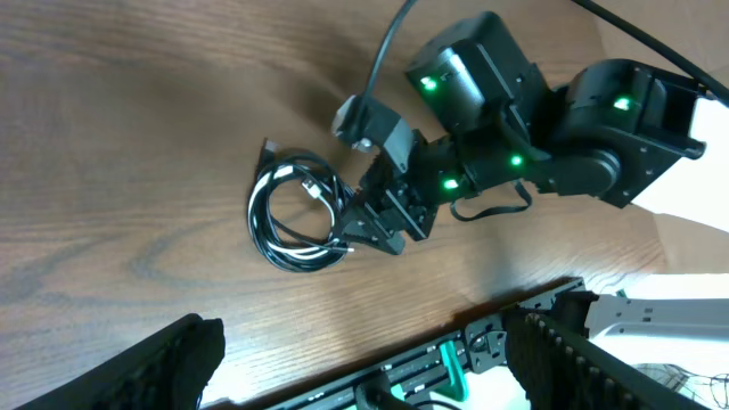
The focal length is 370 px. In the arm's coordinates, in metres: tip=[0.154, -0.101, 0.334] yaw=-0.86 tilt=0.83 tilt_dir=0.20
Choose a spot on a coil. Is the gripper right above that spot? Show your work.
Coil: at (268, 222)
Where the gripper would land: (210, 304)
Gap right in the image: about 0.051 m
Gap up in the image: about 0.092 m
Image right, in the arm's axes = (cos(yaw), sin(yaw)) = (cos(-0.86), sin(-0.86)) = (0.652, -0.758)
Image up, in the arm's axes = (-sin(yaw), cos(yaw)) = (0.758, 0.652)
Move = gap right * image right + gap up * image up = 0.051 * (0.652, -0.758) + 0.092 * (0.758, 0.652) = (0.103, 0.021) m
New position = tip + move = (0.154, -0.101) + (0.103, 0.021) = (0.257, -0.080) m
Length of the move = sqrt(0.103^2 + 0.021^2) = 0.105 m
Lined up (within 0.02 m)? 0.105 >= 0.02, so no
